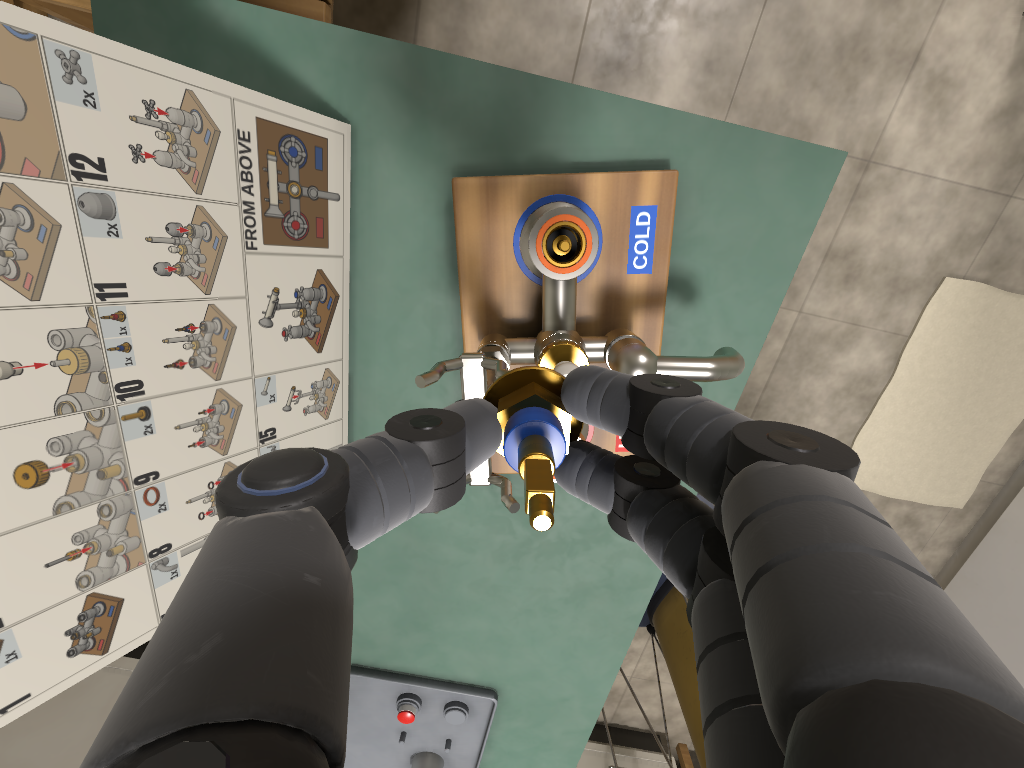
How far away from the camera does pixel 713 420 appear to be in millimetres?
101

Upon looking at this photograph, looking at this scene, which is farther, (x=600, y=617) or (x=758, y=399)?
(x=758, y=399)

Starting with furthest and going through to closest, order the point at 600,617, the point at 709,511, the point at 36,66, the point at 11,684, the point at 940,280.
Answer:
the point at 940,280, the point at 600,617, the point at 11,684, the point at 36,66, the point at 709,511

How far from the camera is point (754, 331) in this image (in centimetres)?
40.5

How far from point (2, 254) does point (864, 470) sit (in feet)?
6.172

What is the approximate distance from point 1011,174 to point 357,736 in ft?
6.353

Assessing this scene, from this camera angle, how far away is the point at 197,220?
27.8cm

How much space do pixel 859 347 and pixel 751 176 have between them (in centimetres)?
121.1

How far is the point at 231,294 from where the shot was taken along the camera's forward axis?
310 millimetres

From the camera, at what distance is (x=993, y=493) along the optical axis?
1388 millimetres

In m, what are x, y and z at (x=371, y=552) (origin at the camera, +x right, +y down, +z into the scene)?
(-0.177, 0.212, 0.514)

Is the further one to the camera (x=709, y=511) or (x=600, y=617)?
(x=600, y=617)

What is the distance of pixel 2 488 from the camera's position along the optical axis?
0.238 m

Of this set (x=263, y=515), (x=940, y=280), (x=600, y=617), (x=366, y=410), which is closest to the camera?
(x=263, y=515)

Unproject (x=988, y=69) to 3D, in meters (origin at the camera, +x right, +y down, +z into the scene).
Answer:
(1.154, -0.762, 0.989)

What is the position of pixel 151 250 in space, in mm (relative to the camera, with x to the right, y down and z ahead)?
(-232, -86, 263)

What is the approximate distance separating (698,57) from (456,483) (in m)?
1.293

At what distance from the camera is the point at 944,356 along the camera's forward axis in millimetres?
1226

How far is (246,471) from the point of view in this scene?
0.290ft

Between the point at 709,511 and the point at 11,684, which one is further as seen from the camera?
the point at 11,684

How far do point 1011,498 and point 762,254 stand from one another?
1.790 metres

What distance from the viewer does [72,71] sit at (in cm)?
21.4

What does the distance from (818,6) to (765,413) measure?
1047 mm
